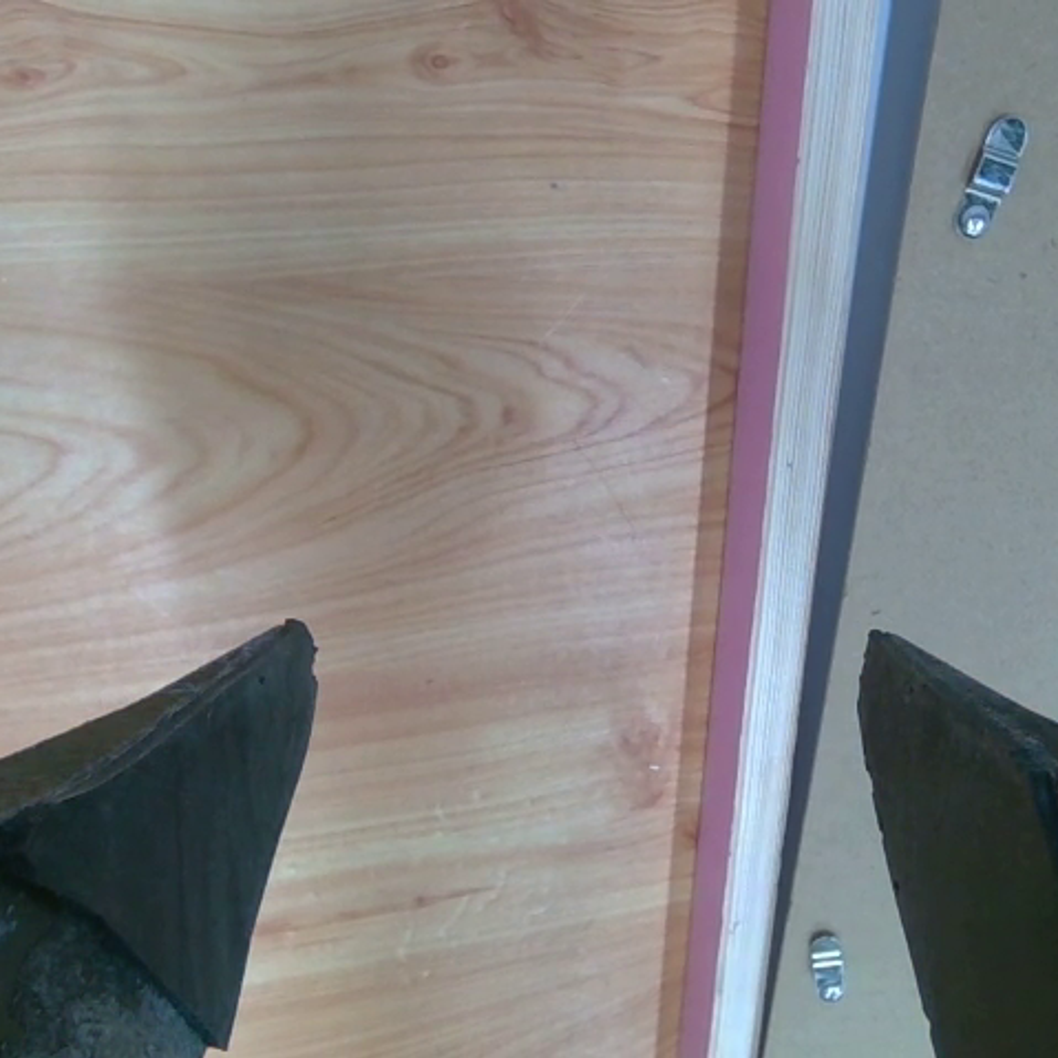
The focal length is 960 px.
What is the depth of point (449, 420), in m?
0.214
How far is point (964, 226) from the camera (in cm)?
23.1
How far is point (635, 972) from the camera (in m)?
0.275
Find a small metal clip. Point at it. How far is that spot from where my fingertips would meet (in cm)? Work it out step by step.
Where the fingertips would meet: at (582, 650), depth ≈ 14.9 cm
Small metal clip: at (992, 175), depth ≈ 22.9 cm
Forward = object depth - fingertip depth = 22.9 - 14.9 = 8.0 cm
Right of the fingertips ≈ 9.8 cm
Down from the fingertips ≈ -10.5 cm
Straight-line distance = √(forward² + right² + down²) = √(8.0² + 9.8² + (-10.5)²) = 16.4 cm
